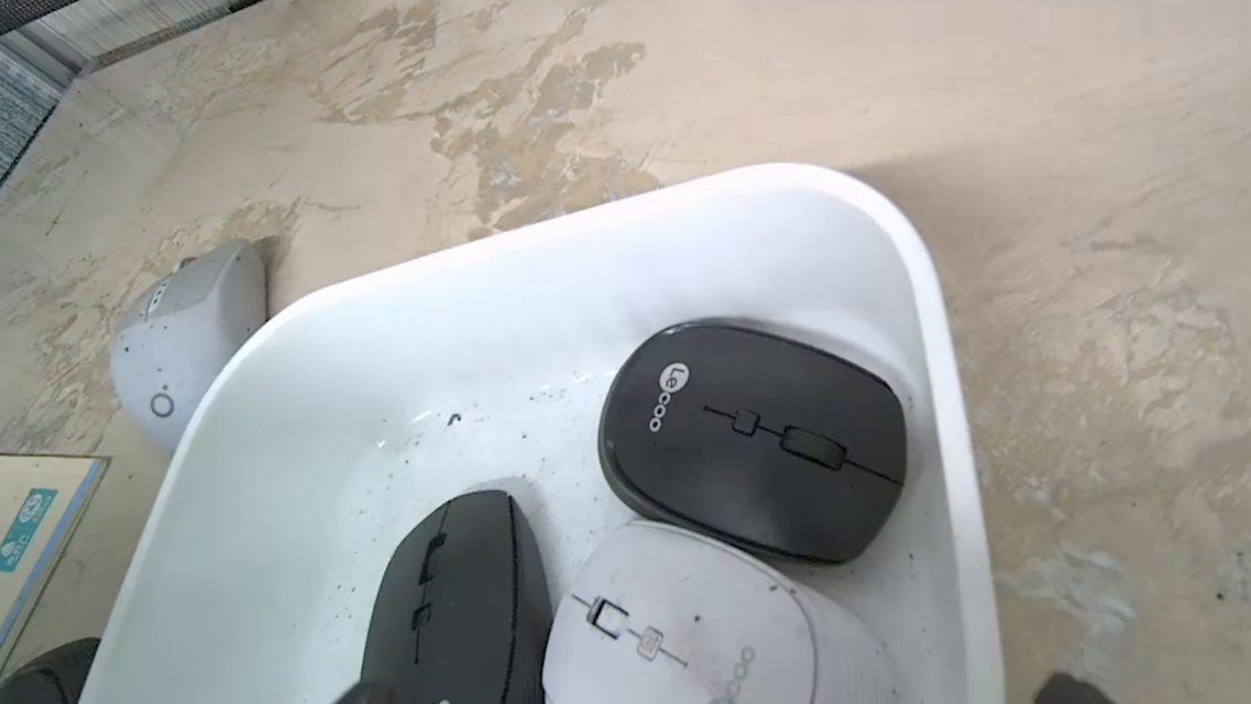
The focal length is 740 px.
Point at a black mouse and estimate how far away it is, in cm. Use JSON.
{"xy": [750, 430], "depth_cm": 21.2}
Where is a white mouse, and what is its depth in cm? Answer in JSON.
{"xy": [714, 682], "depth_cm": 17.8}
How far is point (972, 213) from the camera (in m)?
0.250
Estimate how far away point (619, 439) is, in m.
0.228
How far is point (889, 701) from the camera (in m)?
0.188
